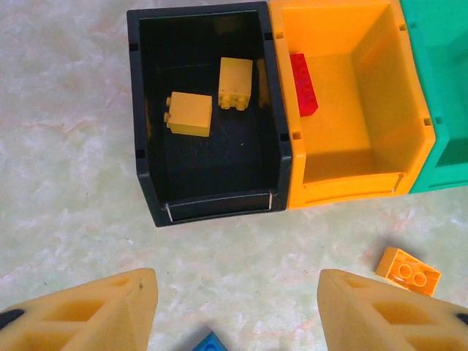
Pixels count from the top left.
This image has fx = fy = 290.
You're trying to reach the black bin near [219, 208]. Move left or right? Answer in a sentence.
The black bin near [219, 208] lies to the gripper's left.
Quick check: fingertips to the black bin near [219, 208], along the approach axis, how far? Answer in a sentence.
Along where the gripper points, the separation between its tips and the black bin near [219, 208] is 14.1 centimetres.
